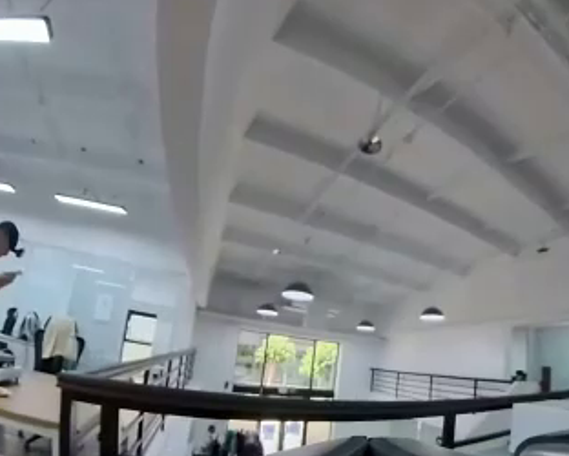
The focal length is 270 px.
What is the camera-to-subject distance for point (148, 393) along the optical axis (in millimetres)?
721

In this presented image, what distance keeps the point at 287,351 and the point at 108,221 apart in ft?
15.784

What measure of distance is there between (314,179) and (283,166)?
19.46 inches

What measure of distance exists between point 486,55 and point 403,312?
19.439ft

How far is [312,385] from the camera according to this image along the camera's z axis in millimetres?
6085

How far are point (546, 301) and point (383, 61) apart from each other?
4.861 meters

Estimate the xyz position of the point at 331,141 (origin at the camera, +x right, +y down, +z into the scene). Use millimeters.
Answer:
(558, -1123, 3584)

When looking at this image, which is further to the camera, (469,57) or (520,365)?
(520,365)

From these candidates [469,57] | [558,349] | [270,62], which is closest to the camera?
[469,57]

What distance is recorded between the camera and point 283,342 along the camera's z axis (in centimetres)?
648.0

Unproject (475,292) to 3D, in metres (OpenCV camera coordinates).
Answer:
(4.044, 1.245, 4.874)

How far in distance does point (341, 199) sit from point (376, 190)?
0.638m

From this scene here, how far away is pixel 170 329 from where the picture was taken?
5.070 meters

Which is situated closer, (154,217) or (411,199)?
(411,199)

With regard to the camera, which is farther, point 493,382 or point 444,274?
point 444,274

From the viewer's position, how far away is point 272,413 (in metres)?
0.771

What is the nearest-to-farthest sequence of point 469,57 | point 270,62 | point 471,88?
point 469,57
point 471,88
point 270,62

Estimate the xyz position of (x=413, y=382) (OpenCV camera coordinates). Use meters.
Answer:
(2.896, 3.545, 5.232)

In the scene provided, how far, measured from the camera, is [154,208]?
17.754ft

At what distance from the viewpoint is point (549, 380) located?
2.810 meters

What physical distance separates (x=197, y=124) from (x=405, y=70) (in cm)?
199.1

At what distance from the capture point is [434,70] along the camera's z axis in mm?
2028

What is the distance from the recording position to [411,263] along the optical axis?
18.625 feet
